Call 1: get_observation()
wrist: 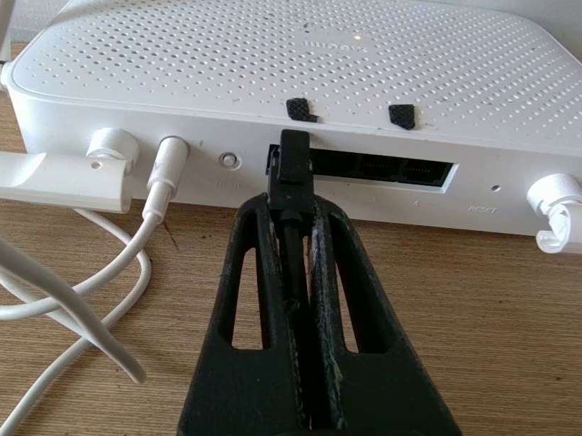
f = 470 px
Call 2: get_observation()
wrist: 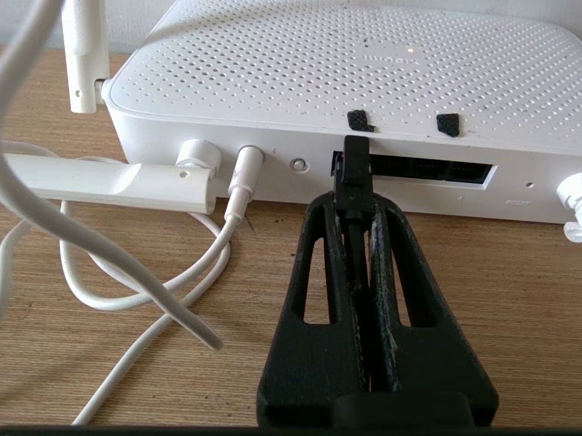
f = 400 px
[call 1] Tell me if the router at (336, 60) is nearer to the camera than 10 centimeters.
no
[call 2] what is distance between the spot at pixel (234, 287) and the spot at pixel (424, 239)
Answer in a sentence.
My estimate is 7.4 centimeters.
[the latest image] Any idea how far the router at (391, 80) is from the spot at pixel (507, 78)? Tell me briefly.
Straight line: 4.9 centimeters.
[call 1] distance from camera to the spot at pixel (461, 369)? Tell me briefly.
Close to 13.6 centimeters.
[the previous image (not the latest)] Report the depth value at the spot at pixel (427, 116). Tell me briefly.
Estimated at 14.7 centimeters.
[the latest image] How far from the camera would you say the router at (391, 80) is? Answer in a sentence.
The camera is 15.4 centimeters from the router at (391, 80).
